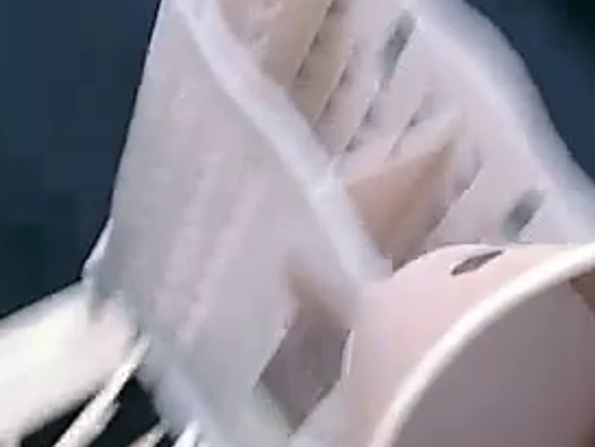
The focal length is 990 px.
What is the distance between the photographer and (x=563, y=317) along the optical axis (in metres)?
0.194

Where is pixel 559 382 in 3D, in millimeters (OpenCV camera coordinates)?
(54, 33, 198)

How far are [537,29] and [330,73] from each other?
0.858 ft

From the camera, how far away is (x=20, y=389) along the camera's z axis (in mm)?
358

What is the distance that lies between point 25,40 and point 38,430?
6.83 inches

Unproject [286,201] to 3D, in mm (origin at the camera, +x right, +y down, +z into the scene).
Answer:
(-3, -6, 271)

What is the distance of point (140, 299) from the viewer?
0.372 meters

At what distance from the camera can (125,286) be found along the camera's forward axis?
379mm

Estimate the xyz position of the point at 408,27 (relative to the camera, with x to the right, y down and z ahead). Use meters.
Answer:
(0.036, -0.063, 0.325)

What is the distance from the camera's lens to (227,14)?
332 millimetres

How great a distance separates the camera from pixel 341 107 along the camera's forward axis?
36.5 centimetres

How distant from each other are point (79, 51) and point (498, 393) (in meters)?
0.303

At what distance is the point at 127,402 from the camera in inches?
14.59

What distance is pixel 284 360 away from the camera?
305 mm

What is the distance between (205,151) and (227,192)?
0.045 ft

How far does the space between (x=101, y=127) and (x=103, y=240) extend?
64 millimetres

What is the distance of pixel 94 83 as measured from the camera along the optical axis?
1.447 ft
